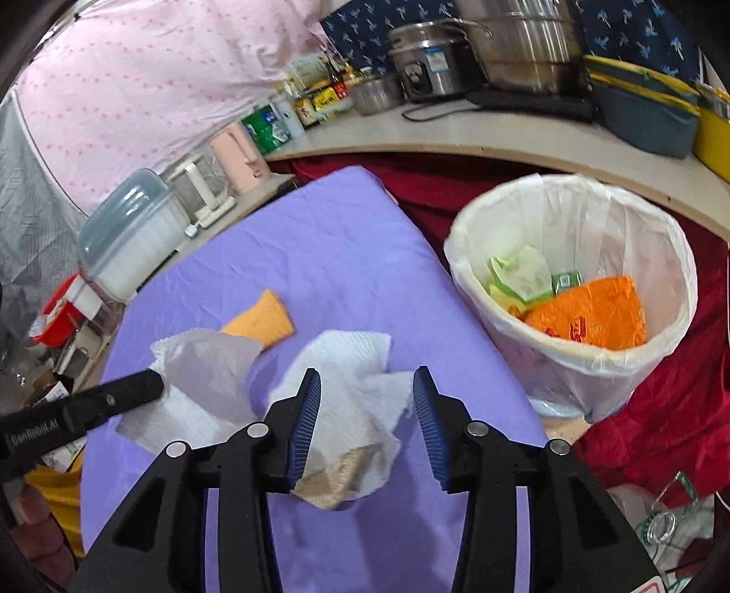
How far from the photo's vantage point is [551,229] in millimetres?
298

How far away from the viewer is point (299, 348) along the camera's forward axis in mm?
259

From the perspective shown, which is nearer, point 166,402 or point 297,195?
point 166,402

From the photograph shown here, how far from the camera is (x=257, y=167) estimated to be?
81.8 cm

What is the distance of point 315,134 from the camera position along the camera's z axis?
0.818 metres

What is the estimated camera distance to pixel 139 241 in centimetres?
62.2

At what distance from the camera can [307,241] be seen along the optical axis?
0.387 metres

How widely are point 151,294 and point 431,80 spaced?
893 millimetres

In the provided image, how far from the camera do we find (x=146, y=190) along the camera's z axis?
62.6cm

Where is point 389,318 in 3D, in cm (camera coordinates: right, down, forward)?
(2.0, 1.0, 24.9)

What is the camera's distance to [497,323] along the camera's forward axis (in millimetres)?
182

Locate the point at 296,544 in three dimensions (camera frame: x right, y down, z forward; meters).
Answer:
(-0.049, 0.165, 0.139)

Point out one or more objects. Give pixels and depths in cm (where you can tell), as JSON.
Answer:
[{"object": "towel", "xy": [347, 411], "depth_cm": 17.5}, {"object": "white-lined trash bin", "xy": [675, 319]}]

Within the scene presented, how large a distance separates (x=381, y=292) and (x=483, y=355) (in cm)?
11.7

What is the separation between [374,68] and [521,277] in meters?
1.202

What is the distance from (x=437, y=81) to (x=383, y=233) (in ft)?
1.923

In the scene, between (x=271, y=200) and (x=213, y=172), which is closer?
(x=271, y=200)

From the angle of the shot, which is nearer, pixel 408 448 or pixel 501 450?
pixel 501 450
